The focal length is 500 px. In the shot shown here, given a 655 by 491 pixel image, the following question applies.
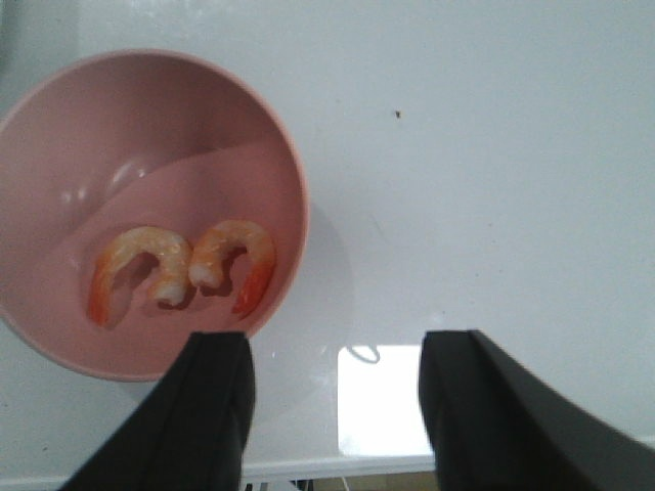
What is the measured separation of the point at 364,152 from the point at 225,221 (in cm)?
8.5

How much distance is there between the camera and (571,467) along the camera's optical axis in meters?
0.066

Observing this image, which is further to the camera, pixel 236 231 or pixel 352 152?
pixel 352 152

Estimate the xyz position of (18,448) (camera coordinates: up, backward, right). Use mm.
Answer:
(-105, -248, -154)

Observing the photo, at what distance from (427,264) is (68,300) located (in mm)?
179

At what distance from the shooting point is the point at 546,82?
0.291 meters

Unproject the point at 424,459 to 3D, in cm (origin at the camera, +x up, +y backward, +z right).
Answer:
(-11.7, -26.2, 4.8)

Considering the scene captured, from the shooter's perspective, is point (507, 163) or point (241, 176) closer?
point (241, 176)

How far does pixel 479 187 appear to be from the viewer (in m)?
0.280

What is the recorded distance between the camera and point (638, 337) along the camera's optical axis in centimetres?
27.8

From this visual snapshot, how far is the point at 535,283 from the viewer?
0.277 meters

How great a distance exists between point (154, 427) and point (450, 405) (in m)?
0.048

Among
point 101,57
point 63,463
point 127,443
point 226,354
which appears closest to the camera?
point 127,443

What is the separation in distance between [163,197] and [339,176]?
0.094 meters

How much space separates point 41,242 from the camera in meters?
0.232

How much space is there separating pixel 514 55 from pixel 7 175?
0.266m

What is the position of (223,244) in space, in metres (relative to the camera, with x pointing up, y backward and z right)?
(-0.005, -0.250, -0.054)

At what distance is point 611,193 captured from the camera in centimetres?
28.6

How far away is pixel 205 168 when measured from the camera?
0.262m

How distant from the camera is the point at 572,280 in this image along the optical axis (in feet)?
0.913

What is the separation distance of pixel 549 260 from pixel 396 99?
0.404 ft

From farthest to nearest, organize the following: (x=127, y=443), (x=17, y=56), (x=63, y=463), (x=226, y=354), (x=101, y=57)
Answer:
1. (x=17, y=56)
2. (x=63, y=463)
3. (x=101, y=57)
4. (x=226, y=354)
5. (x=127, y=443)

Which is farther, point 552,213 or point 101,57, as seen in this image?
point 552,213
